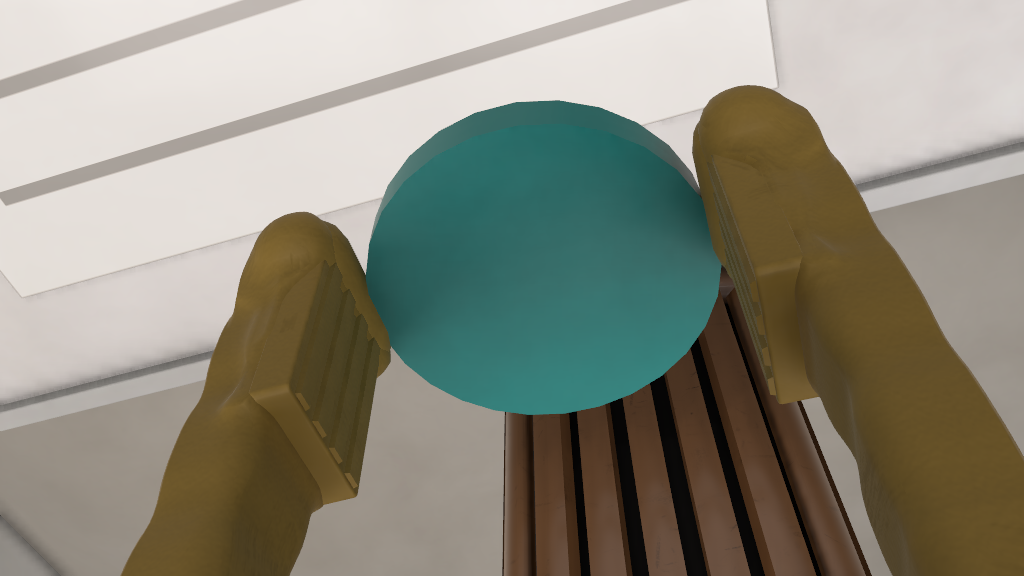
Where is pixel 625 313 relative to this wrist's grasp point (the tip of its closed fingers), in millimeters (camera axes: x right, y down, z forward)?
(16, 12, 4)

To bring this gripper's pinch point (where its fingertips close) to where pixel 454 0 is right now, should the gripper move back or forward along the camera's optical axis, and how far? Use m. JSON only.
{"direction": "forward", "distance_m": 0.356}

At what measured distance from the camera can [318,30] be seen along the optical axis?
502 mm

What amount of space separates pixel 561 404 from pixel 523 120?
0.054 metres

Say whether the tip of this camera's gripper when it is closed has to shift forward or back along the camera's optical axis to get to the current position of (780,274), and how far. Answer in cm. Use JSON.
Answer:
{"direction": "back", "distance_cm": 4.1}

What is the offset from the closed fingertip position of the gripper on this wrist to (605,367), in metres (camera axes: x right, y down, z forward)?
(0.013, 0.021, 0.010)

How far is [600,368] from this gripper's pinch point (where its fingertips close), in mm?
27

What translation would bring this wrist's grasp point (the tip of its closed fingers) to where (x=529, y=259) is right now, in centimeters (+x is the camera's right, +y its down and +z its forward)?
(0.0, 0.3, -0.3)

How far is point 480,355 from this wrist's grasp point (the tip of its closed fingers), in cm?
2.3

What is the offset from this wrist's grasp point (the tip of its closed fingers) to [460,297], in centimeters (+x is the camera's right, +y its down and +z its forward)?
(-1.1, 0.9, 0.2)

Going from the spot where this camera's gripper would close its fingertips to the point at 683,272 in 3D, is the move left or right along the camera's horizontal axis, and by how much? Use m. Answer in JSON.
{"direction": "right", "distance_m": 0.024}

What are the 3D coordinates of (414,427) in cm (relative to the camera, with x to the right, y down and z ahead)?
(-20.2, 28.9, 178.0)

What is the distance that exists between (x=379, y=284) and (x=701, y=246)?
51 millimetres

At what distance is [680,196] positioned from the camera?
127 millimetres

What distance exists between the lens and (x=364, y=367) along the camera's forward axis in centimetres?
13.2

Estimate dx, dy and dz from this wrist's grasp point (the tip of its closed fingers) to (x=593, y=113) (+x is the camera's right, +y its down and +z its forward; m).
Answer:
(0.009, -0.017, -0.011)

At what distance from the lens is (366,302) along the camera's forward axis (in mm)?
136

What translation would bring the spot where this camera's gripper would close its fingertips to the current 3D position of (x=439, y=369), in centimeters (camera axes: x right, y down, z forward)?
(-1.5, 2.2, 1.0)

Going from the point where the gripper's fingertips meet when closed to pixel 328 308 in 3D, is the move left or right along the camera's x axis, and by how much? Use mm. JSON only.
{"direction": "left", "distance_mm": 29}
